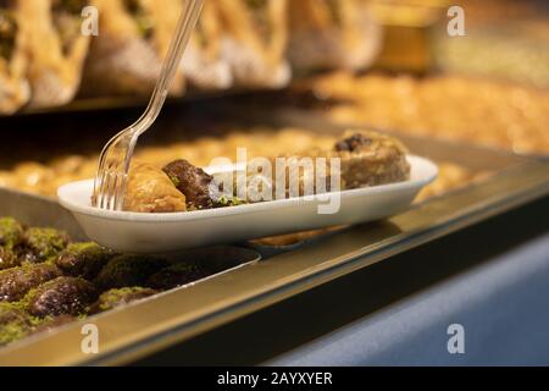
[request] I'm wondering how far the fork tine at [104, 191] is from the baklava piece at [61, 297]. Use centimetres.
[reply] 6.7 cm
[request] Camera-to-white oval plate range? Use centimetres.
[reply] 73.1 cm
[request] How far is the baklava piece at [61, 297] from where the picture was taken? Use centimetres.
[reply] 69.0 cm
